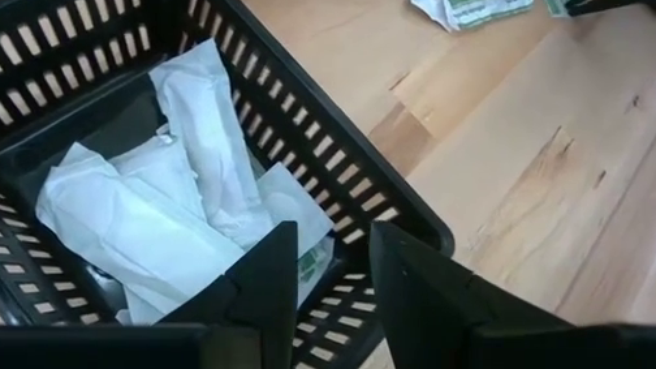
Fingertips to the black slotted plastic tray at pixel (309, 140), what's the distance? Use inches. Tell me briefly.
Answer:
Looks like 2.4 inches.
